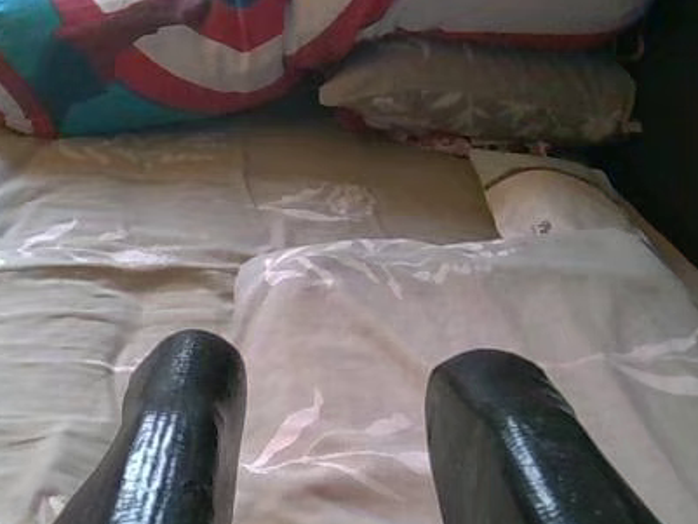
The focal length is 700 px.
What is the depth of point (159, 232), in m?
0.748
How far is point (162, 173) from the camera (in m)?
0.832
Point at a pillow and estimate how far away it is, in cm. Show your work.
Position in the image: (411, 84)
Opposite edges: (328, 80), (632, 105)
Span in the image = √((632 − 328)² + (105 − 80)²) = 305 px
True span ≈ 39.3 cm
Depth = focal length × true span ÷ span in the image = 700 × 39.3 ÷ 305 = 90.2 cm
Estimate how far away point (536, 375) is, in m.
0.089
